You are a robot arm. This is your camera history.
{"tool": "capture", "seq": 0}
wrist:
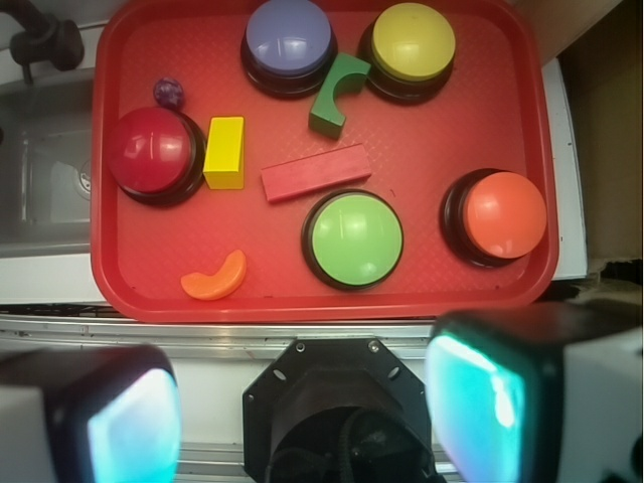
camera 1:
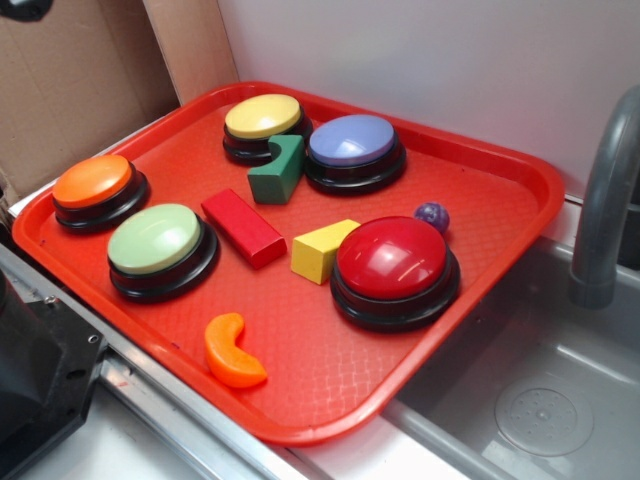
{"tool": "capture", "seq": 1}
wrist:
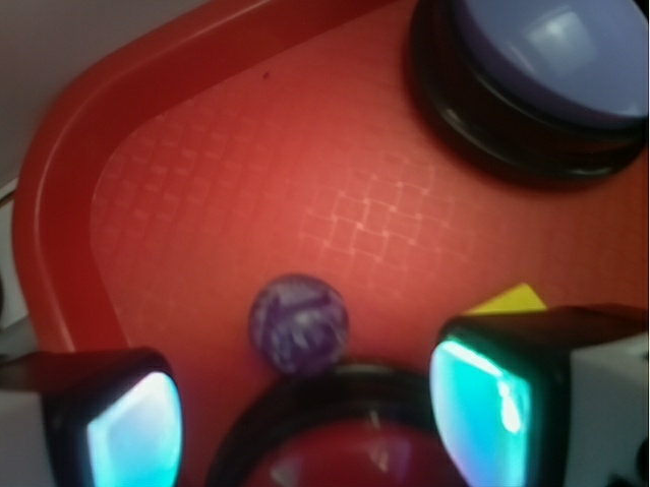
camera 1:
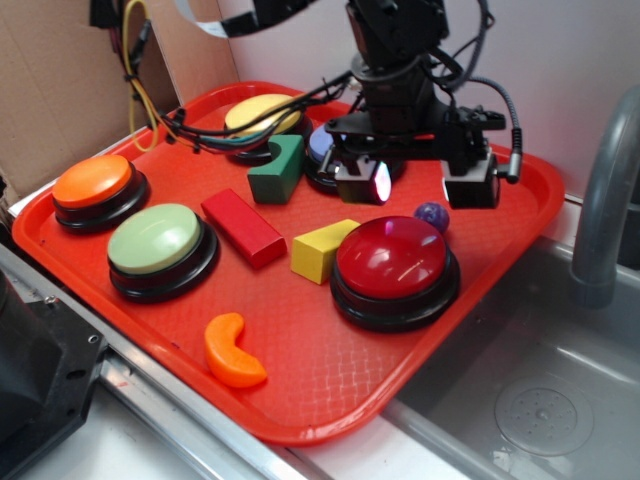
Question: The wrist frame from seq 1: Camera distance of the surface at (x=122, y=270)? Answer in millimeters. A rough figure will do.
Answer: 112

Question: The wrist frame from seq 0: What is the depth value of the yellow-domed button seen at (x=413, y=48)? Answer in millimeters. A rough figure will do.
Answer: 272

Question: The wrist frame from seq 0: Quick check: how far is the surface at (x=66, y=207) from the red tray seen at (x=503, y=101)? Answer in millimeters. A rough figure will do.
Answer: 433

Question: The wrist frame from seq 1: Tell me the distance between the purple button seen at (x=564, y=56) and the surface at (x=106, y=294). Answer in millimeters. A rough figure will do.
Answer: 155

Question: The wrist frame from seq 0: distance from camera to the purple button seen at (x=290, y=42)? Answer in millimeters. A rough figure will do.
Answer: 271

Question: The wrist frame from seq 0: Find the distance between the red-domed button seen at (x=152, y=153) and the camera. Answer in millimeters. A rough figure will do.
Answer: 267

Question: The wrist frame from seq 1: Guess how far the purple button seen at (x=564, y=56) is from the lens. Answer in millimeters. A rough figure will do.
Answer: 83

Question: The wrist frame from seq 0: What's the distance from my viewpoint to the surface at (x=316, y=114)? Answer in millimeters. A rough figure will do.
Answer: 273

